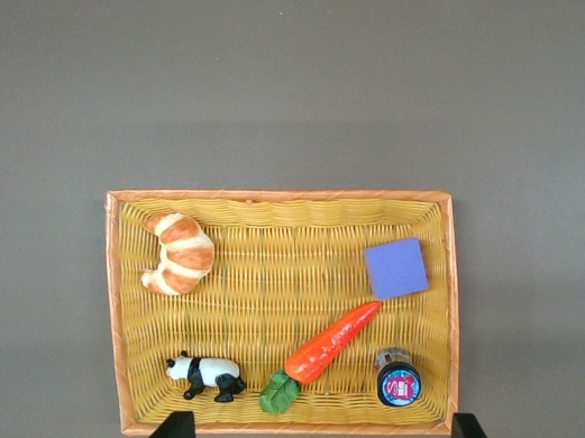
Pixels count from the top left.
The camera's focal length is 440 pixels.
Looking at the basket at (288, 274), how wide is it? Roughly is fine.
276 millimetres
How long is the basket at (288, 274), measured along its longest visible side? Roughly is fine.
395 millimetres
